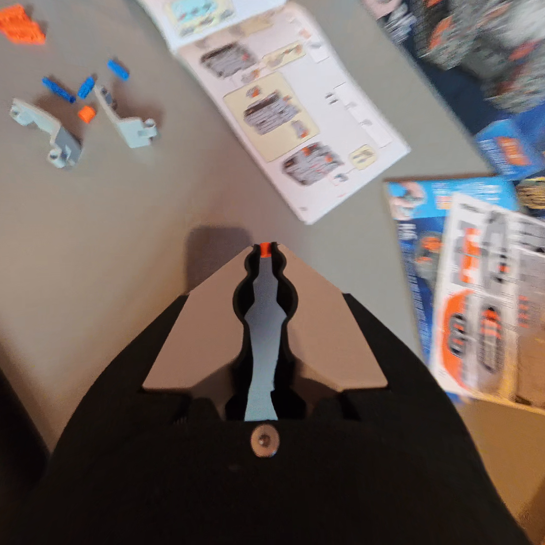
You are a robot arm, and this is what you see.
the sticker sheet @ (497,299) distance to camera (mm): 215
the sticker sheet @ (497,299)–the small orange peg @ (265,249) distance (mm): 211
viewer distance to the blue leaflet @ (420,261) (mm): 208
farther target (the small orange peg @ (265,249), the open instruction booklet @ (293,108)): open instruction booklet
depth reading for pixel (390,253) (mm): 208
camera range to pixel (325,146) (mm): 213
